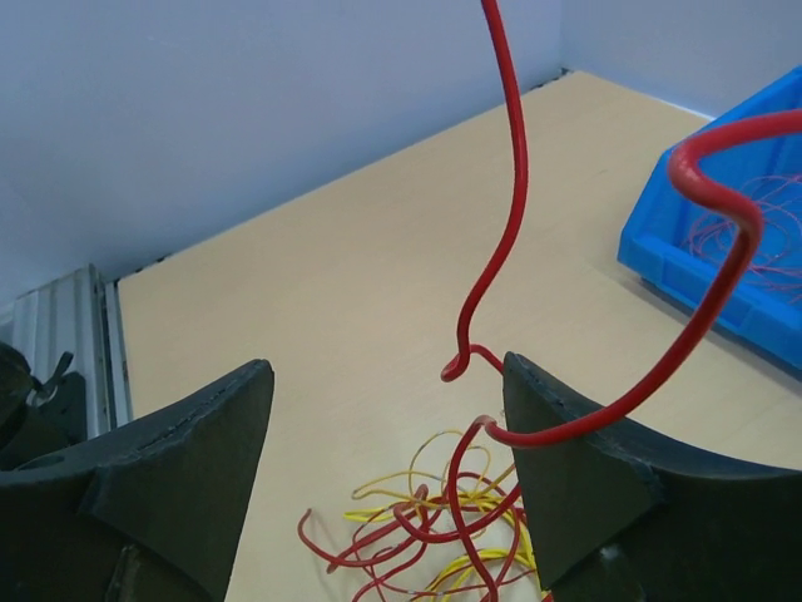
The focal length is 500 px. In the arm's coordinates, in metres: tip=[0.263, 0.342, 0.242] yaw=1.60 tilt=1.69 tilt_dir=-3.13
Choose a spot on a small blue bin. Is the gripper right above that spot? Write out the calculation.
Small blue bin: at (689, 232)
Going straight down, the gripper lands at: (463, 598)
Gap right in the picture: about 0.234 m
Gap up in the picture: about 0.270 m
Picture right, in the arm's axes = (cos(yaw), sin(yaw)) = (cos(1.60), sin(1.60)) = (-0.029, 1.000)
Picture up, in the arm's axes = (-sin(yaw), cos(yaw)) = (-1.000, -0.029)
Move = gap right * picture right + gap up * picture up = 0.234 * (-0.029, 1.000) + 0.270 * (-1.000, -0.029) = (-0.277, 0.226) m
Goal = tip + move = (0.263, 0.342) + (-0.277, 0.226) = (-0.014, 0.568) m
Distance to move = sqrt((-0.277)^2 + 0.226^2) = 0.357 m
Lined up (within 0.02 m)? 0.357 >= 0.02, so no
